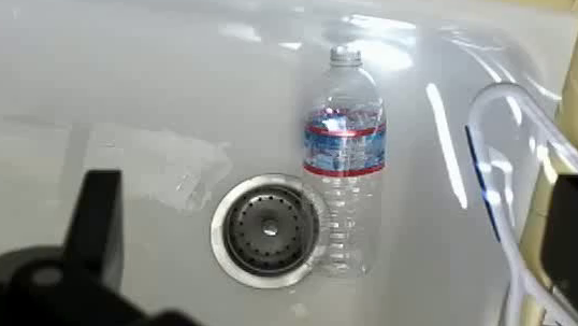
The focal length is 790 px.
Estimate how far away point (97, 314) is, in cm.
10.5
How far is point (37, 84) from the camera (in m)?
0.679
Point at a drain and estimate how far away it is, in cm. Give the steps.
Position in the image: (268, 212)
Endpoints: (266, 174), (266, 287)
Size in pixels = 287 − 174 = 113 px
Physical size ≈ 11.0 cm
Distance from the camera = focal length × physical size / size in pixels = 790 × 11.0 / 113 = 76.9 cm
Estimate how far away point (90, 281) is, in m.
0.115
